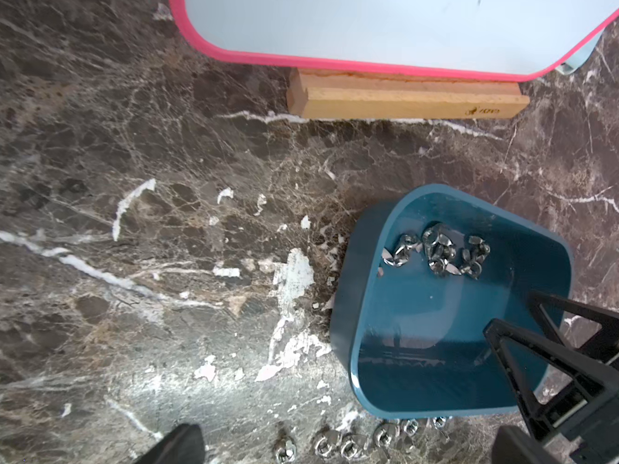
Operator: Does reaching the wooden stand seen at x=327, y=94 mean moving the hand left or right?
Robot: Left.
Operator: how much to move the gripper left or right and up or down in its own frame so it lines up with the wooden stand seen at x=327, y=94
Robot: Left by 1.1 centimeters / up by 8.9 centimeters.
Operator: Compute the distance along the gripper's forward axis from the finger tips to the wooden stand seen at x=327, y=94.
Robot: ~13.3 centimeters.
